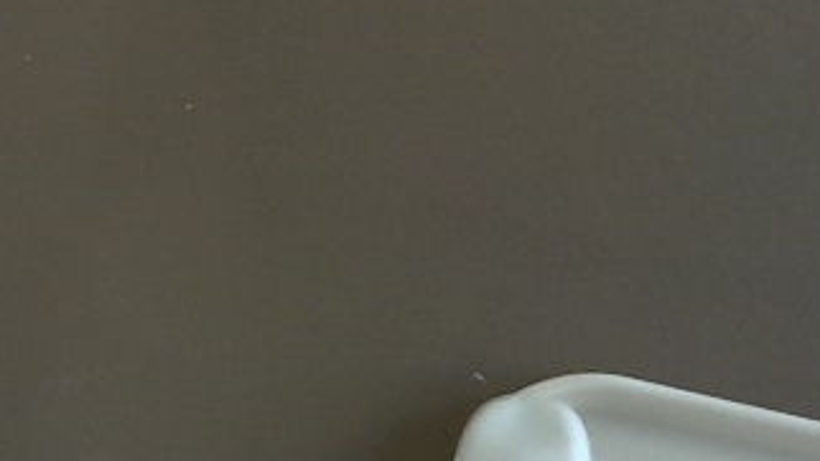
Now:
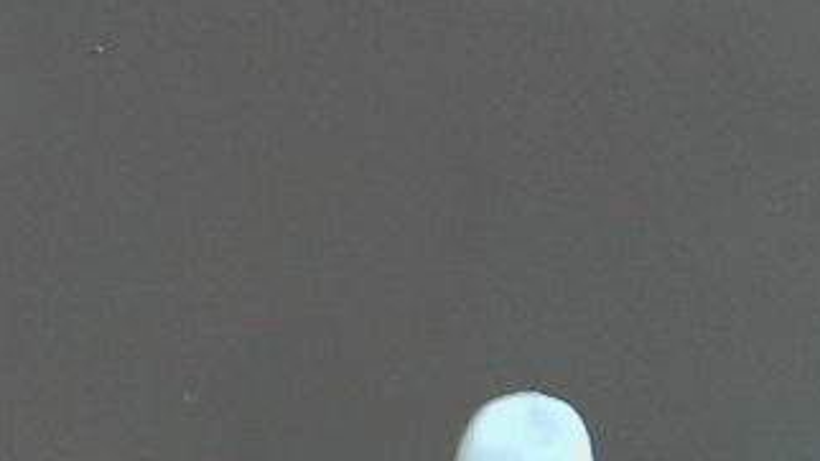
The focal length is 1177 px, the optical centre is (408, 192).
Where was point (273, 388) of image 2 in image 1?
out of view
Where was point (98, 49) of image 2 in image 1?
out of view
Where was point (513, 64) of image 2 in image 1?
out of view
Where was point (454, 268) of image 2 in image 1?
out of view
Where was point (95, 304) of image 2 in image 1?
out of view
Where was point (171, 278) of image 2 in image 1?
out of view
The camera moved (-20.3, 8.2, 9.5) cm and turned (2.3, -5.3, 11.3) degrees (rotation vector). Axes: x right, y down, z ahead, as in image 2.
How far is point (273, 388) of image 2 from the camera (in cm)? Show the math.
In image 1: out of view, so can't triangulate
Estimated depth ≈ 23.6 cm
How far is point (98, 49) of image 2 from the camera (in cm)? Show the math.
In image 1: out of view, so can't triangulate
Estimated depth ≈ 25.1 cm
